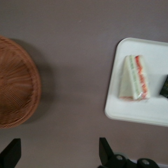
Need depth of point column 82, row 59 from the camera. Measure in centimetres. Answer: 43.5
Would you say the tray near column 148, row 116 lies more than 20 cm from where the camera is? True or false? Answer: True.
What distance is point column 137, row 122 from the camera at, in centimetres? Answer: 47.9
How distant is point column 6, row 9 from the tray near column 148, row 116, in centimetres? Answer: 57.1
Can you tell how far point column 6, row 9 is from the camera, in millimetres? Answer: 404
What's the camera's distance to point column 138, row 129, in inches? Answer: 19.1
